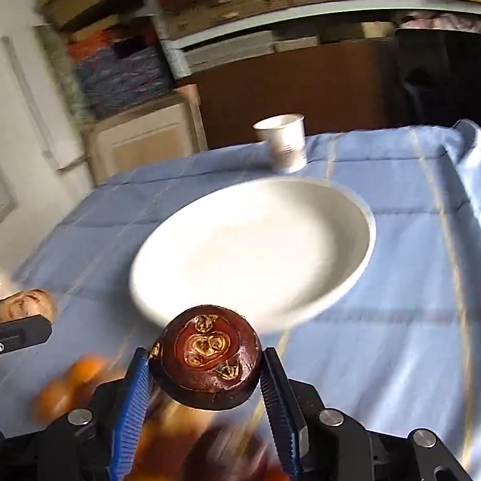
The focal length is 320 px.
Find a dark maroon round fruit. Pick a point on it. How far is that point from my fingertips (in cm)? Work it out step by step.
Where the fingertips would meet: pixel (210, 364), depth ≈ 12.9 cm
Dark maroon round fruit: pixel (209, 363), depth ≈ 10.9 cm
Ahead = object depth − fingertip depth = 10.9 − 12.9 = -2.0 cm
Right of the fingertips ≈ 0.0 cm
Down from the fingertips ≈ -0.6 cm
Total distance = √(ahead² + right² + down²) = √((-2.0)² + 0.0² + (-0.6)²) = 2.1 cm
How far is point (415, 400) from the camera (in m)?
0.18
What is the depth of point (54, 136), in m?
1.40
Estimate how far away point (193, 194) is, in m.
0.54
